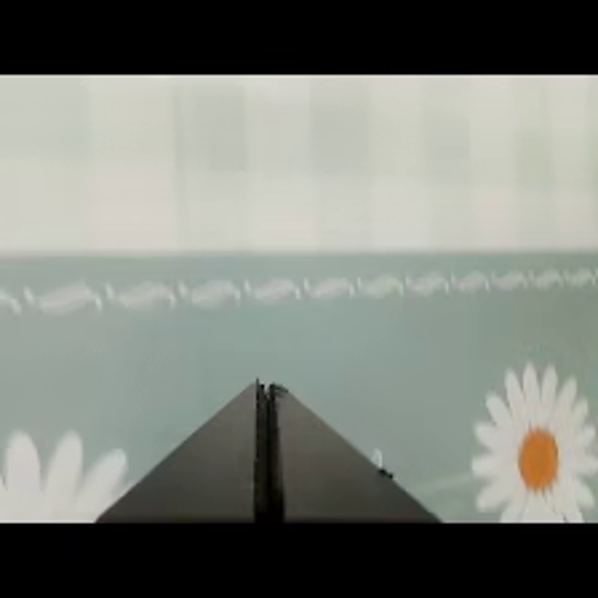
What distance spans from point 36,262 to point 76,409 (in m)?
0.068

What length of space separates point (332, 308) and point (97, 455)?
0.146 m

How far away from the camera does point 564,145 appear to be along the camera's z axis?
456 millimetres

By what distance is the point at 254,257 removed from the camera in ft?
1.097

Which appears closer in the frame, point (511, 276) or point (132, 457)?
point (132, 457)

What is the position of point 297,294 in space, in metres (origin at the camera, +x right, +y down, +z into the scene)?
(0.010, -0.008, 0.346)

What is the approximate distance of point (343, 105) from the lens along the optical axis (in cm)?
36.3

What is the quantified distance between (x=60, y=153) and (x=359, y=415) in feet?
0.679

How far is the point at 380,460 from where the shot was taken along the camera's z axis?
36.7 cm

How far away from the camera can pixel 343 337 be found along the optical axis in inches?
14.13

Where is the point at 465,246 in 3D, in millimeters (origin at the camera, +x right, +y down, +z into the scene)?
(119, -40, 406)

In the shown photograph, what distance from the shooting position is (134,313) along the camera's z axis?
303mm

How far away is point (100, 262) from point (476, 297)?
23.8cm

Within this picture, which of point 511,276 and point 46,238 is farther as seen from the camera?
point 511,276

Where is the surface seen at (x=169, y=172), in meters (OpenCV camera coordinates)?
(-0.053, -0.067, 0.312)

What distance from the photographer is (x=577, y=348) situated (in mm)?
453

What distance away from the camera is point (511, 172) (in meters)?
0.428

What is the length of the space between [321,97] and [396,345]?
14.8 centimetres

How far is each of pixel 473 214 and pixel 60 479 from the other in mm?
289

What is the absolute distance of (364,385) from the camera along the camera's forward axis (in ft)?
1.195
